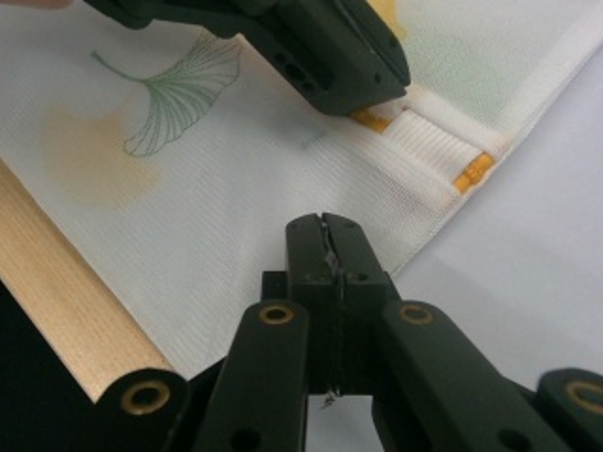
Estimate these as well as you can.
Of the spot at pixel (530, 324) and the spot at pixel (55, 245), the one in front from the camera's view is the spot at pixel (530, 324).
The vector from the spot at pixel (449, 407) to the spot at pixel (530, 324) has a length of 6.9 cm.
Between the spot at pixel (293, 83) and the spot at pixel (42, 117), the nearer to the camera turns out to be the spot at pixel (293, 83).
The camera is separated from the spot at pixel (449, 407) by 4.6 cm.
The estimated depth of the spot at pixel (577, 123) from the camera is 11.9 cm.
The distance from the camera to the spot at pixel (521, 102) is 12.1 cm.
